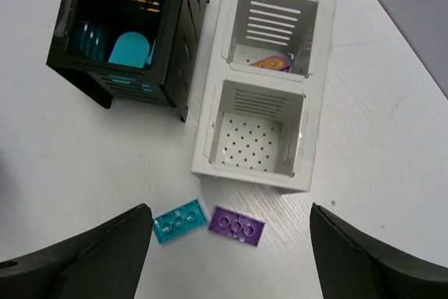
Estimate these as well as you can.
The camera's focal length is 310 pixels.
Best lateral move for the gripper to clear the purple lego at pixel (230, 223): right.
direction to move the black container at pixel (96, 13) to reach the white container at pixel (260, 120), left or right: right
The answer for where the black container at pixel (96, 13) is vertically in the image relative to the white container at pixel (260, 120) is up.
